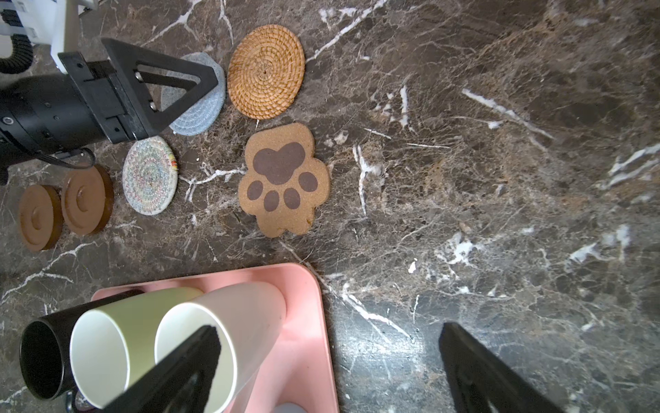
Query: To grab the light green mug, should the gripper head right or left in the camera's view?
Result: Left.
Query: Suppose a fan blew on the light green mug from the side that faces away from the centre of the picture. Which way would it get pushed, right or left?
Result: Right.
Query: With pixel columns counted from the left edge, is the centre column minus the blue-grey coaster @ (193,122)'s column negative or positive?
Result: Positive.
